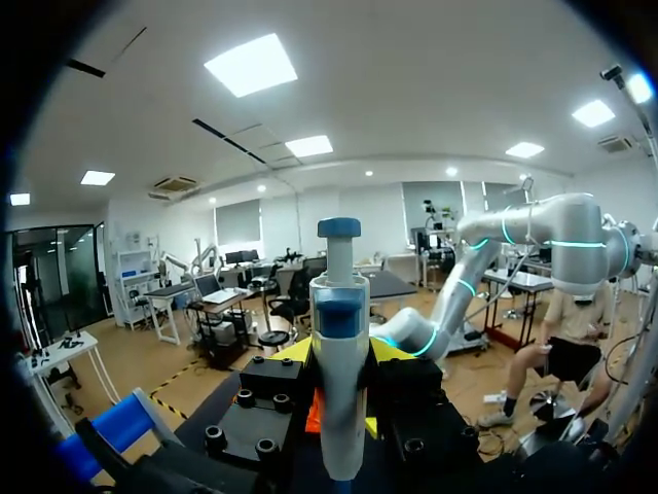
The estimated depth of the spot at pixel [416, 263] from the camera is 487.2 cm.
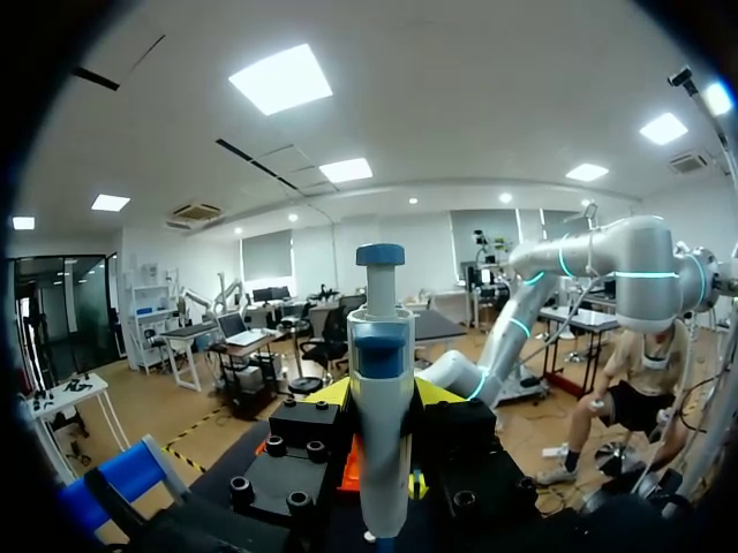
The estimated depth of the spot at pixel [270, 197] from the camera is 348.0 cm.
